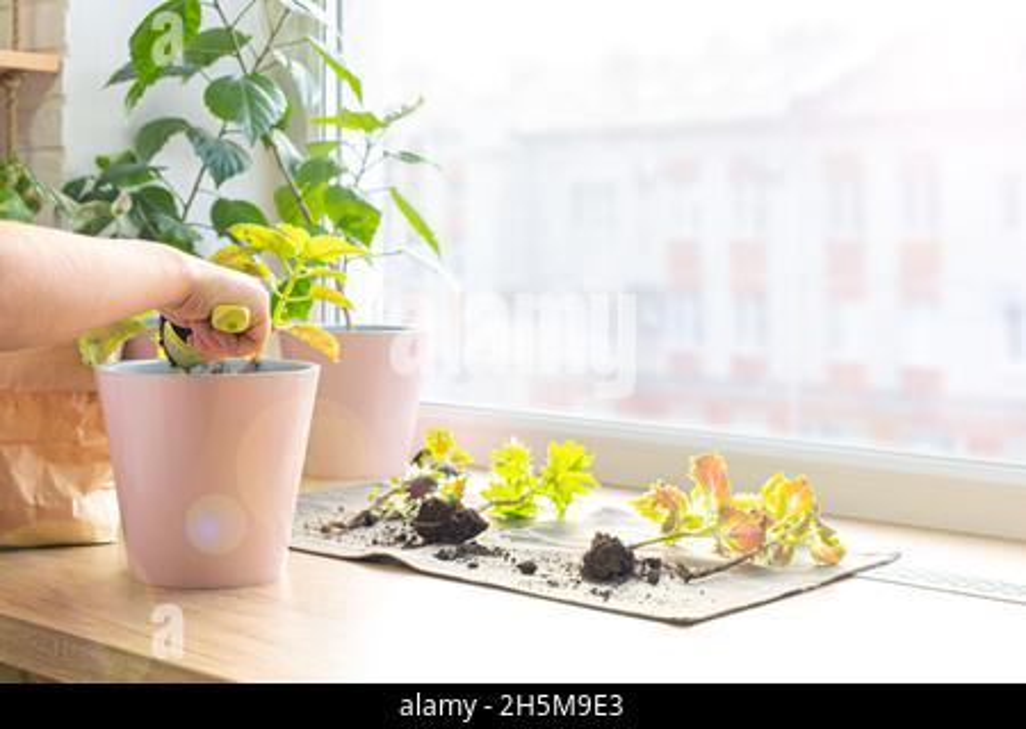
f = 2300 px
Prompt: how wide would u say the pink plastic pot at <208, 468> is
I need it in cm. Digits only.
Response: 15

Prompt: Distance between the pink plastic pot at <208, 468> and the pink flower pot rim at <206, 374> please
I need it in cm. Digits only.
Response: 7

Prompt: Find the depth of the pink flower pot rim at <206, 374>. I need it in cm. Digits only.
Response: 163

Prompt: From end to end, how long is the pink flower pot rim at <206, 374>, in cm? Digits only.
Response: 16

